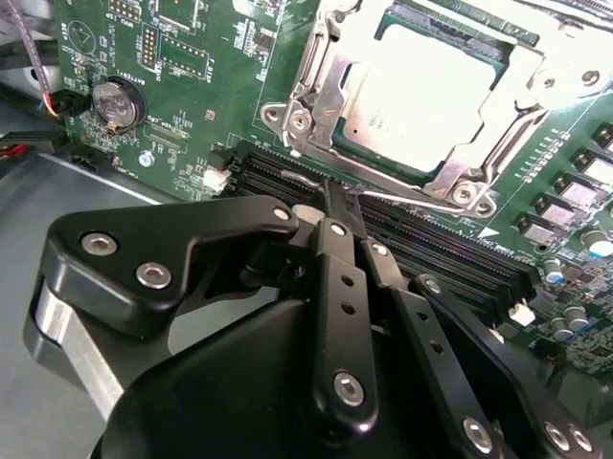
- depth reading for the round coin battery at (118,98): 160 mm.
- depth reading for point (143,413): 53 mm.
- farther from viewpoint the cpu cover at (321,86) vs point (41,46): Point (41,46).
- range to point (275,404): 63 mm.
- lens-to-point (19,271) distance: 141 mm.
- farther object (point (226,398) | point (491,154)): Point (491,154).
